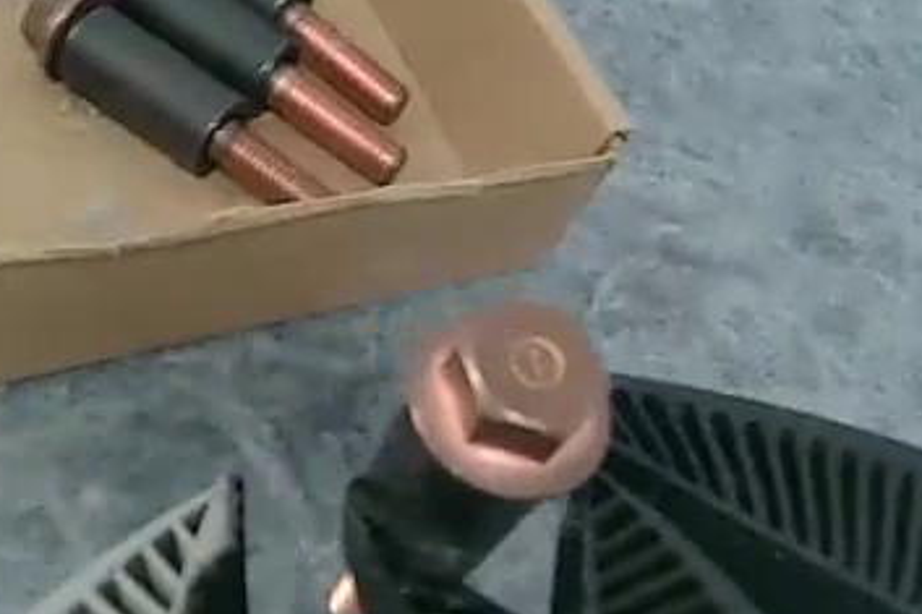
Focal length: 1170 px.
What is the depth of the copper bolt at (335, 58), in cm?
27.1
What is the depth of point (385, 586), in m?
0.135
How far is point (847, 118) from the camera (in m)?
0.367
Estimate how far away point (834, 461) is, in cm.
13.7
